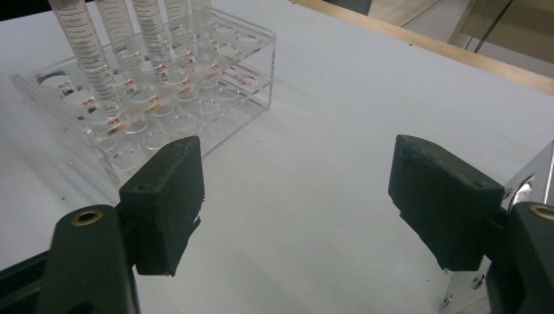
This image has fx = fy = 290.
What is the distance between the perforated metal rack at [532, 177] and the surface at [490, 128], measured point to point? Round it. A straight line from the perforated metal rack at [532, 177] to the surface at [490, 128] would be 14 cm long.
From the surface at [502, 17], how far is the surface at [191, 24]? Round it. The surface at [191, 24] lies at a distance from the surface at [502, 17] of about 145 cm.
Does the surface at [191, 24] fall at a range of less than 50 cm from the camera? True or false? true
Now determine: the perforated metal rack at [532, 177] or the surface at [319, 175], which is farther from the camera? Between the perforated metal rack at [532, 177] and the surface at [319, 175], the one lying at greater depth is the surface at [319, 175].
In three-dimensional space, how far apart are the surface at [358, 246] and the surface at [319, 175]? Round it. Taking depth into account, the surface at [358, 246] and the surface at [319, 175] are 6 cm apart.
